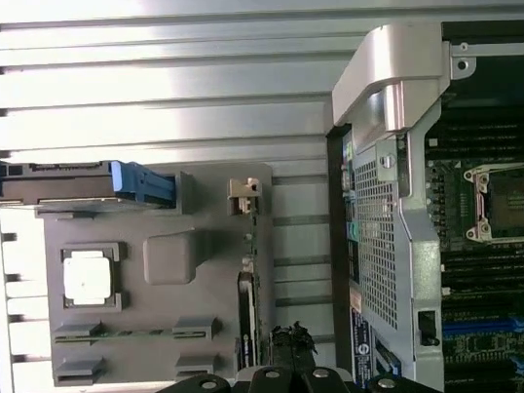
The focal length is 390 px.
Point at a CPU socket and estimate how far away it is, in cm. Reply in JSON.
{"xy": [517, 194], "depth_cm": 36.1}
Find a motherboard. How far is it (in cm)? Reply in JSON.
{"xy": [505, 172], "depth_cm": 36.1}
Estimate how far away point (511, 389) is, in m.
0.37
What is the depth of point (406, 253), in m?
0.22
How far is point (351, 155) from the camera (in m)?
0.33
